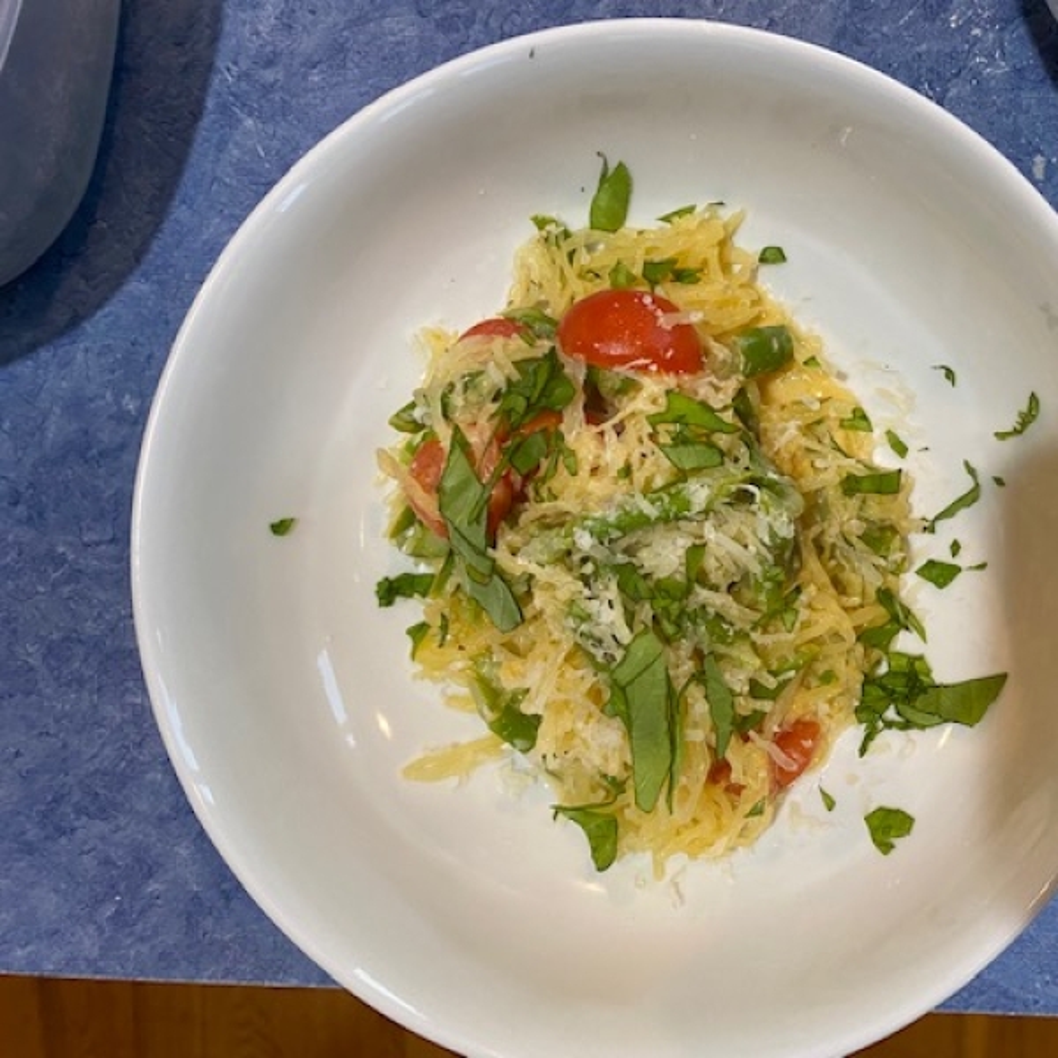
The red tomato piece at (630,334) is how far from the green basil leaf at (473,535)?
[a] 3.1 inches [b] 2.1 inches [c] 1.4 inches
b
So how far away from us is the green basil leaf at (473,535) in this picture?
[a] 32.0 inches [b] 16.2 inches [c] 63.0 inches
b
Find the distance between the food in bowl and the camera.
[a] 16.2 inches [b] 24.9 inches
a
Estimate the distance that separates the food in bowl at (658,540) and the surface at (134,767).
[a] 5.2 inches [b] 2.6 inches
a
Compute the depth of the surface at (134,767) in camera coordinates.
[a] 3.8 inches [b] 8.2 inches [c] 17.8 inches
c
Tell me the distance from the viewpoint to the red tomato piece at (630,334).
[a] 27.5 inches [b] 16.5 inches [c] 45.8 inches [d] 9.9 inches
b
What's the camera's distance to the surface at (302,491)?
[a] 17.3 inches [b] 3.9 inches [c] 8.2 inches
a
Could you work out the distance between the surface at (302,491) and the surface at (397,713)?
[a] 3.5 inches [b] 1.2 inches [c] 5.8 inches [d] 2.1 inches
d
